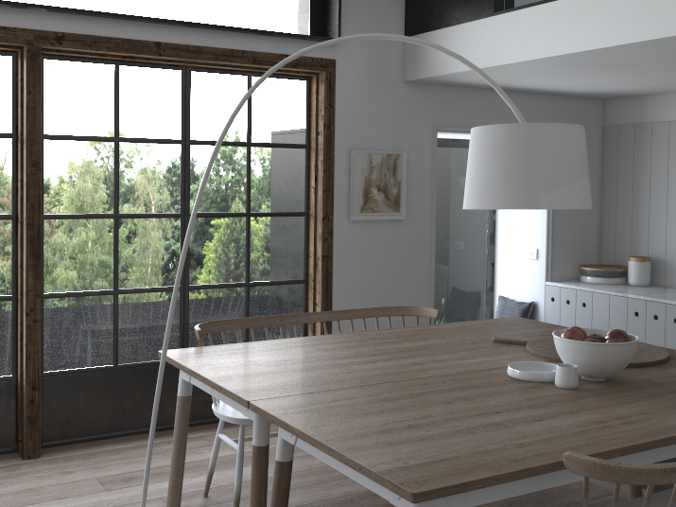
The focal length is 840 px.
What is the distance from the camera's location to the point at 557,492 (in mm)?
4078

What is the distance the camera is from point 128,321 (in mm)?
4829

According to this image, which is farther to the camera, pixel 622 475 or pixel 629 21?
pixel 629 21

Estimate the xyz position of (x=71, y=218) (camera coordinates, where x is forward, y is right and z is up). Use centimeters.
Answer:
(462, -147, 19)

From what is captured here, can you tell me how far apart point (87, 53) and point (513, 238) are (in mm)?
3576

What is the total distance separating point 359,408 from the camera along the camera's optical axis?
8.96ft

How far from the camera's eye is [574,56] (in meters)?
4.31

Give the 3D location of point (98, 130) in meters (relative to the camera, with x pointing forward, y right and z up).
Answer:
(4.65, -1.34, 0.69)

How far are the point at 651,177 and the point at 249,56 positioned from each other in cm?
313

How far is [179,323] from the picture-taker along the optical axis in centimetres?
499

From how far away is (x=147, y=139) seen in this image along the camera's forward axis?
478cm

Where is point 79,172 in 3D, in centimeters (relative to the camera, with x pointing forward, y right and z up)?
(461, -143, 45)

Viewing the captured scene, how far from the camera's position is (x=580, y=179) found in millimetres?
2803

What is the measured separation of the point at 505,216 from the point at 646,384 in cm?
364

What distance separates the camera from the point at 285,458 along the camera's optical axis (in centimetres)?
275

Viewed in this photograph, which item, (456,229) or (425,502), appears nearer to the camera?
(425,502)

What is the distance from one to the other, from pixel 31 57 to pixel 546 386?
10.0 feet

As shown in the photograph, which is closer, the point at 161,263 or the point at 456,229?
the point at 161,263

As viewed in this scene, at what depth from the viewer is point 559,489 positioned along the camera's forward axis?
4.12m

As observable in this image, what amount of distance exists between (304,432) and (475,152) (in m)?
1.13

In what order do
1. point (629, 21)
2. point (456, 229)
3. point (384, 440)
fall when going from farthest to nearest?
1. point (456, 229)
2. point (629, 21)
3. point (384, 440)

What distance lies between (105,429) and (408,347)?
6.73 ft

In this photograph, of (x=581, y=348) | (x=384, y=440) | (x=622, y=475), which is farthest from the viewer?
(x=581, y=348)
